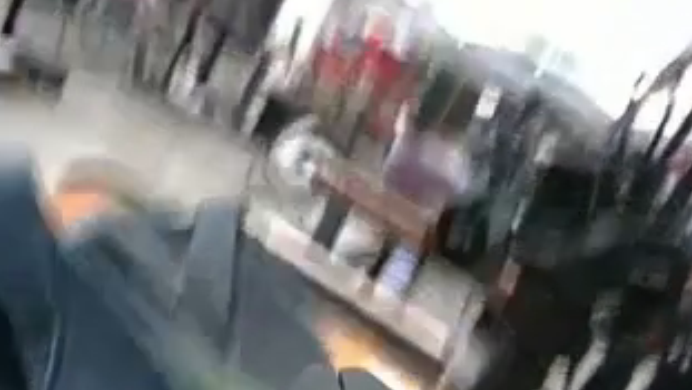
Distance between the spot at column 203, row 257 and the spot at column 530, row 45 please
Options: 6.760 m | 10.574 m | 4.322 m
4.322 m
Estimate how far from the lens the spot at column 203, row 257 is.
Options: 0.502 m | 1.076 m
0.502 m
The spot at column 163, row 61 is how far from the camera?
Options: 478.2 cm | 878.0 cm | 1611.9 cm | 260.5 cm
478.2 cm
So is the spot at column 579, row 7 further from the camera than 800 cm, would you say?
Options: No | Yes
No
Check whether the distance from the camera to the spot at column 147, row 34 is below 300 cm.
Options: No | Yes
No
